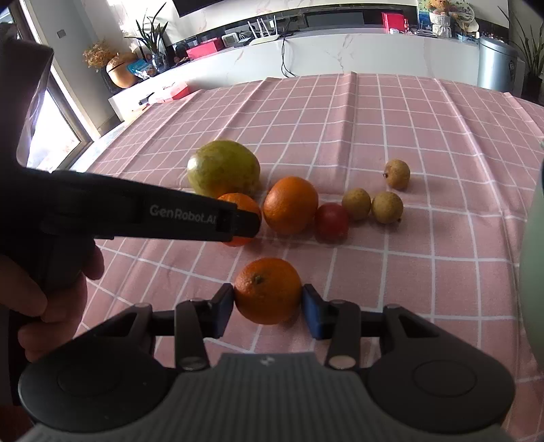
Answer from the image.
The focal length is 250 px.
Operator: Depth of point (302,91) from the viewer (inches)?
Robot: 15.2 inches.
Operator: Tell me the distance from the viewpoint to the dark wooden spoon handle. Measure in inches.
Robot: Not visible.
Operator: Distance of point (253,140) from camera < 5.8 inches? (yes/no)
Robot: No.
